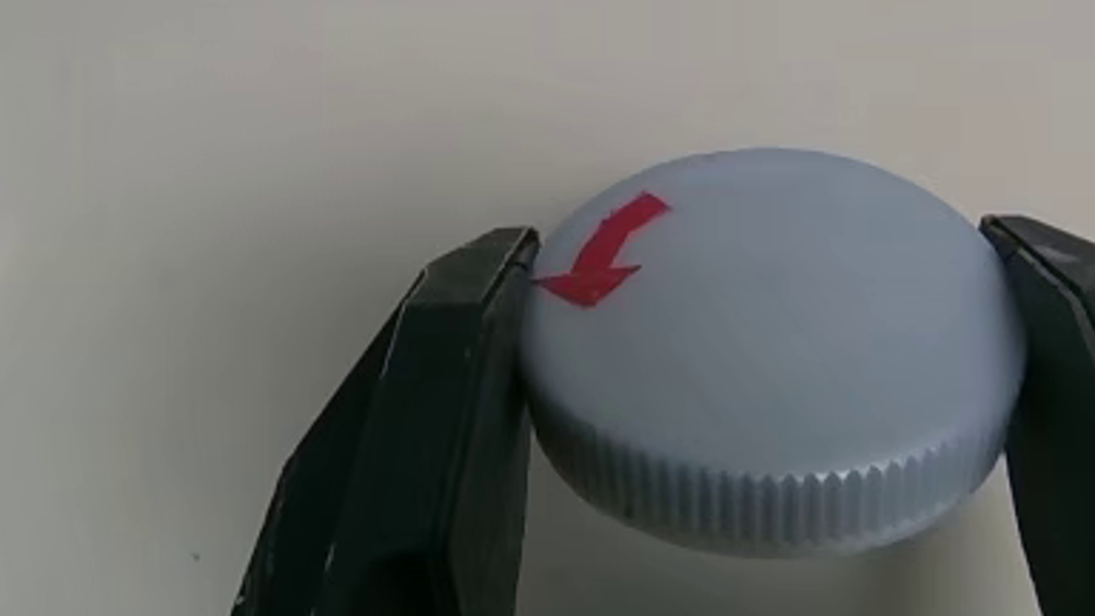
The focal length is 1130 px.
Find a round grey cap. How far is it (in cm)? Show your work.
Pixel: (768, 337)
Edge pixels: (523, 353), (1025, 353)
Apparent size = 1025 − 523 = 502 px
Real size ≈ 4.7 cm
Depth = focal length × real size / apparent size = 1130 × 4.7 / 502 = 10.6 cm
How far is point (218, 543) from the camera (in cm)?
13.5
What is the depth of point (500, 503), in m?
0.095
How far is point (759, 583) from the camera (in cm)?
13.6
